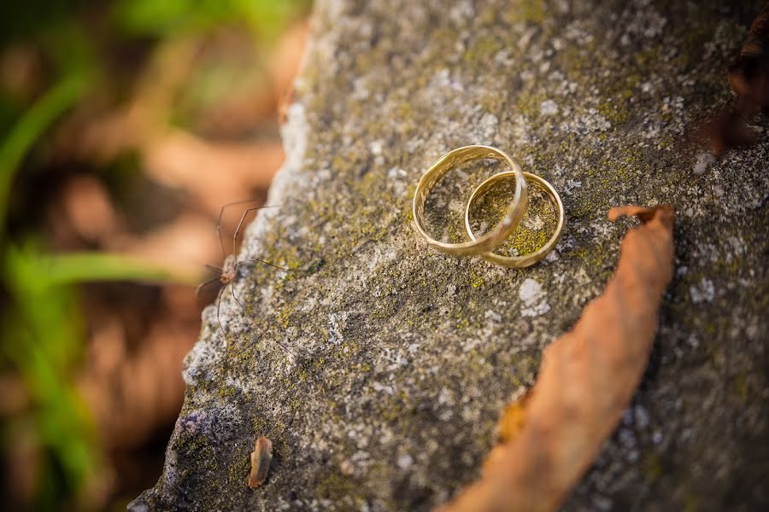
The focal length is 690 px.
From where the picture was taken, the small dried leaf fragment @ <261, 462> is about 11.5 cm away.
The image puts the green grass blade @ <108, 270> at a depth of 17.3 cm.
Relative to the camera, point <489, 375> sits at a depth of 11.3 cm.
In this image, the depth of point <481, 170> is roughly 13.1 cm.
